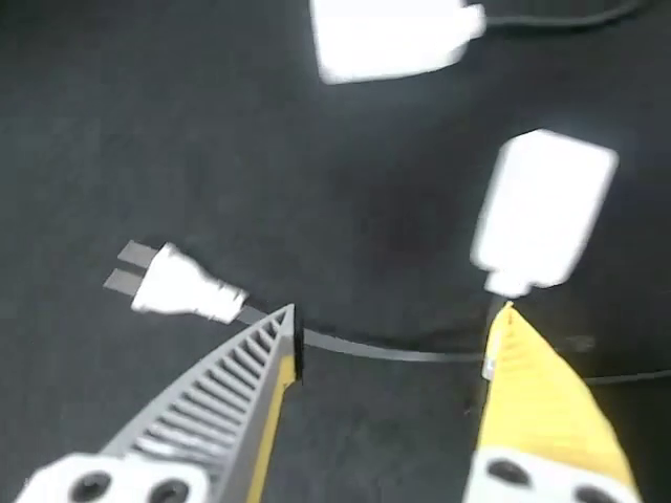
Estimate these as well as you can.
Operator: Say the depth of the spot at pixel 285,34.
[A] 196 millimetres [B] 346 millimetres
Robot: A
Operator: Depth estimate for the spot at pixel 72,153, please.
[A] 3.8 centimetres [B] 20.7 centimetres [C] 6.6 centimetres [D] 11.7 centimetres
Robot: B
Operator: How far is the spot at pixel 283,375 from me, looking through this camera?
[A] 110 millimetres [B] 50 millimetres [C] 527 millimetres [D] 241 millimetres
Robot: A
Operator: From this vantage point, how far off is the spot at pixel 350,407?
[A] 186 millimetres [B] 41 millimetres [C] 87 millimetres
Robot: A
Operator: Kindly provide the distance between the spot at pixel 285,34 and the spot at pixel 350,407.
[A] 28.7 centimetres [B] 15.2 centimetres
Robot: B
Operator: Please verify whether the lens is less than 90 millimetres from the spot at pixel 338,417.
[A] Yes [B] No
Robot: B
